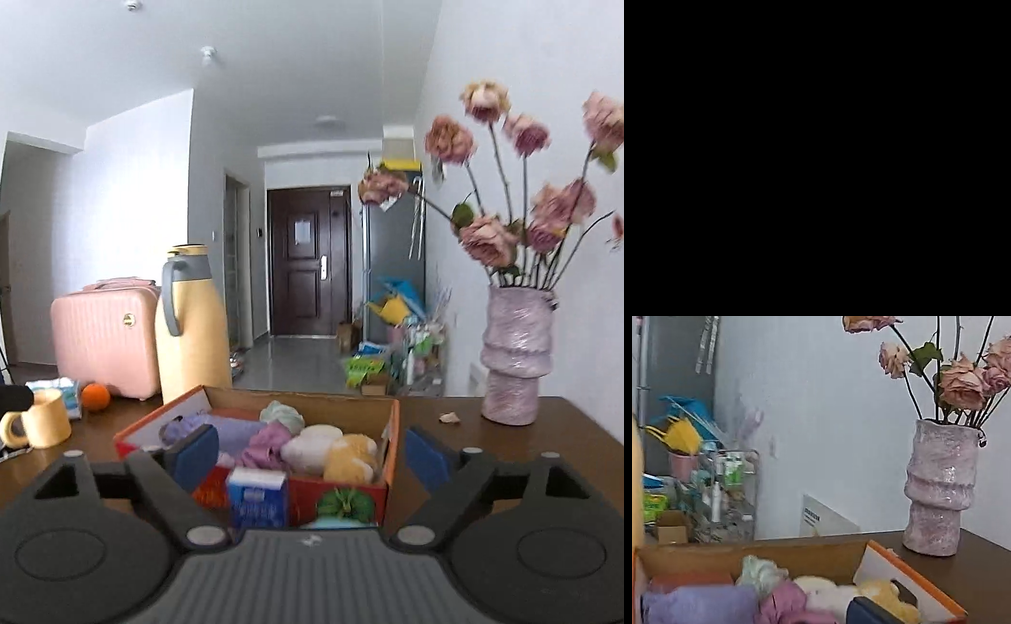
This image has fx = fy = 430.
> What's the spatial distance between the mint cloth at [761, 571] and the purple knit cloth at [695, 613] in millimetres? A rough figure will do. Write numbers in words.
One hundred fourteen millimetres.
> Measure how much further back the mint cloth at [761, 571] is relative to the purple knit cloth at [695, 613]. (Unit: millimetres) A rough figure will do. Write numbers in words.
Ninety-six millimetres.
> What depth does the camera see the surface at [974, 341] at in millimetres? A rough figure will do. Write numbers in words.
Nine hundred fifty-four millimetres.
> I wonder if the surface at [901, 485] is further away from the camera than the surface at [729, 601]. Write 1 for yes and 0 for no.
1
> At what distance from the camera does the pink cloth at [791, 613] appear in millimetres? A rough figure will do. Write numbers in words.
Four hundred twenty-two millimetres.
